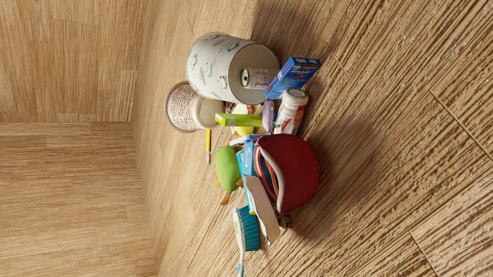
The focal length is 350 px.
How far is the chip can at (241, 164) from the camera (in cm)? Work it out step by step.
Opposite edges: (239, 151), (251, 215)
Real size across the view ≈ 21.6 cm
Size in the image = sqrt((251 - 239)^2 + (215 - 151)^2) = 65 px
Distance from the camera = focal length * real size / size in the image = 350 * 21.6 / 65 = 116.3 cm
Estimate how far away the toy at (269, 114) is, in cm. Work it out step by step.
Opposite edges: (270, 99), (266, 131)
Real size across the view ≈ 10.0 cm
Size in the image = sqrt((270 - 266)^2 + (131 - 99)^2) = 32 px
Distance from the camera = focal length * real size / size in the image = 350 * 10.0 / 32 = 109.4 cm
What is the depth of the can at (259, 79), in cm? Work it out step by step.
Opposite edges: (240, 71), (277, 73)
Real size across the view ≈ 10.3 cm
Size in the image = sqrt((277 - 240)^2 + (73 - 71)^2) = 37 px
Distance from the camera = focal length * real size / size in the image = 350 * 10.3 / 37 = 97.4 cm
